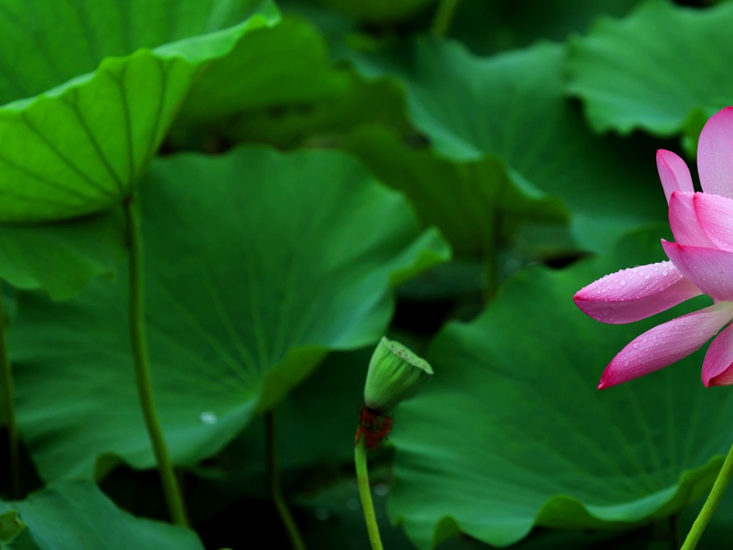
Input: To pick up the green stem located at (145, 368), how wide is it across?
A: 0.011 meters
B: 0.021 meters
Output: A
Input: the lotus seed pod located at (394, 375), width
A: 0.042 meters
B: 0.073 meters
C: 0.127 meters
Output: A
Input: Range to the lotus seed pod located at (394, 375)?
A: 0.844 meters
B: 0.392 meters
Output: A
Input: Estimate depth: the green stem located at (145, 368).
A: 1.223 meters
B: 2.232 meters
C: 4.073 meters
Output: A
